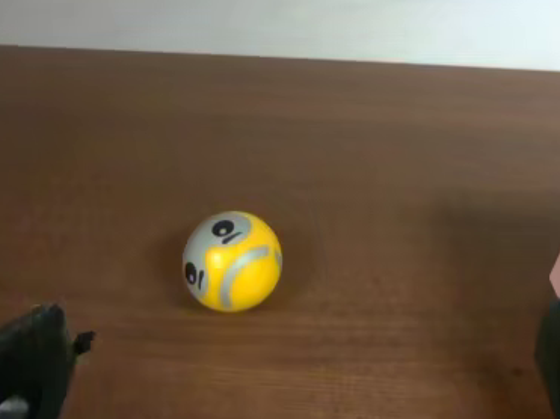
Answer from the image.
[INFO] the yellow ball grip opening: 57 mm
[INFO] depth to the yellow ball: 274 mm
